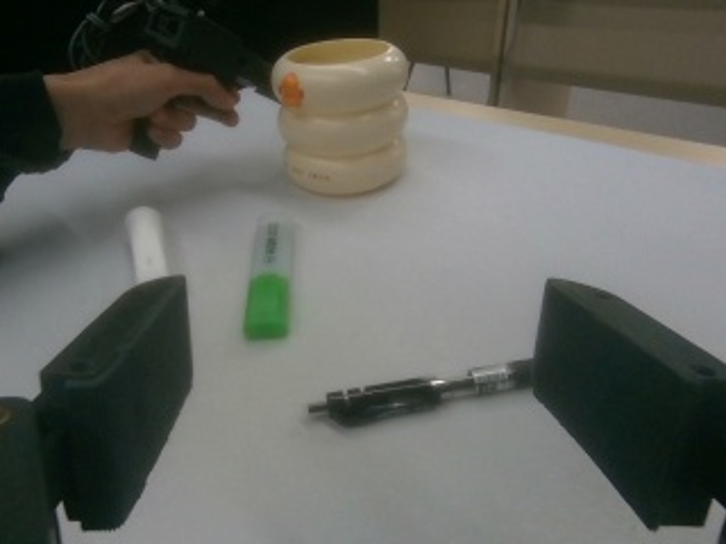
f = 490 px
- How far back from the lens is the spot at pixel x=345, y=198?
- Approx. 38.9 centimeters
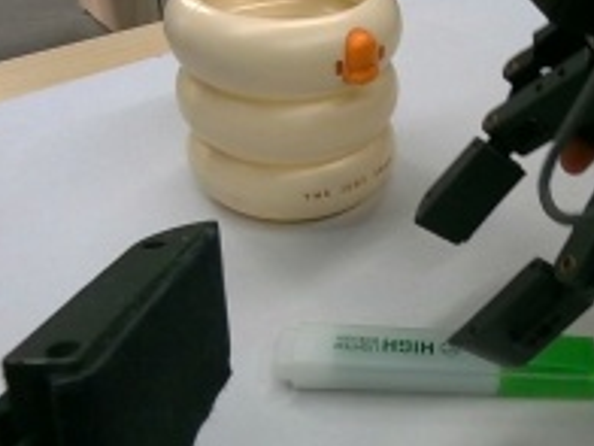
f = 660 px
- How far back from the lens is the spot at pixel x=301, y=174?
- Approx. 29.7 centimeters
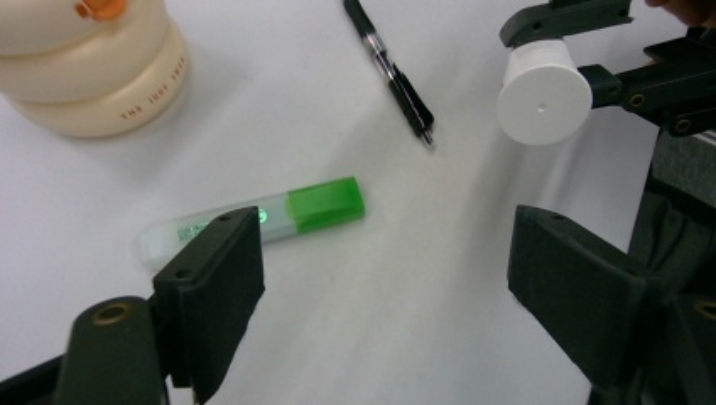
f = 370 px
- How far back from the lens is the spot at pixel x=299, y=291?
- Approx. 19.7 centimeters
